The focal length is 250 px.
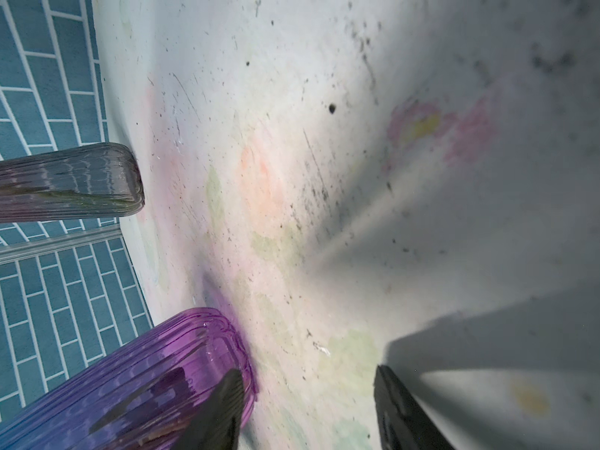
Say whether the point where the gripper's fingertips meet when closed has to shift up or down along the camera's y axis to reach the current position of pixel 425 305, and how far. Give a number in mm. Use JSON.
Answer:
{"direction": "up", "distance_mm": 29}

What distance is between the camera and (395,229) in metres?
0.08

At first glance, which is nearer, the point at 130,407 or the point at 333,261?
the point at 333,261

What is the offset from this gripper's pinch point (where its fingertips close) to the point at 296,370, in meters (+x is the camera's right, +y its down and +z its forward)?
(-0.003, 0.030, 0.059)

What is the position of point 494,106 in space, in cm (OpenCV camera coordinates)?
(4.4, -2.5, 5.8)

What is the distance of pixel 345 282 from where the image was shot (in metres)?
0.11

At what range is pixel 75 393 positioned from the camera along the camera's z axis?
18.0cm

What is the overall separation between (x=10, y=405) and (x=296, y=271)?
896mm

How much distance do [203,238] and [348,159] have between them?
0.18 metres

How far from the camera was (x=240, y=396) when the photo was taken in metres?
0.09

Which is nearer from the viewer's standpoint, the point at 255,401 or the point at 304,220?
the point at 304,220

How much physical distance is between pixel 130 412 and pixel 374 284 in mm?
196

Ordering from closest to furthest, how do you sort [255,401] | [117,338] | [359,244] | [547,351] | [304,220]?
[547,351] < [359,244] < [304,220] < [255,401] < [117,338]

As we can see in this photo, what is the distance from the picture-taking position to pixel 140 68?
0.26 meters

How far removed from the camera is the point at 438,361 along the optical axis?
0.08m

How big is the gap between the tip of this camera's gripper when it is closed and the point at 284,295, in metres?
0.05

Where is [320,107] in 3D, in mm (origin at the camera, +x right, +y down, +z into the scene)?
(8, -41, 96)

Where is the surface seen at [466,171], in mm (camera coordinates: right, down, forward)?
(43, -13, 65)

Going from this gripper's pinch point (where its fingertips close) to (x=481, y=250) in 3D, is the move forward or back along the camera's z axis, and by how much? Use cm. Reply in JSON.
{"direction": "back", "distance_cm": 2.8}

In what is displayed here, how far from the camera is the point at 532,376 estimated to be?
0.06 meters

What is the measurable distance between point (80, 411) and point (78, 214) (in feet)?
0.94

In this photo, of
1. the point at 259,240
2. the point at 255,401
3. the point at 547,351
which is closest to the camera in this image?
the point at 547,351

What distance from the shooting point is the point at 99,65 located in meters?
0.47

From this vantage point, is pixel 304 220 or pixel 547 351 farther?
pixel 304 220

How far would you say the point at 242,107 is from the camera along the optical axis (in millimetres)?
135

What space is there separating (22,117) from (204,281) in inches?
20.55

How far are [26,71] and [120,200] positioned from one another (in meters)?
0.27
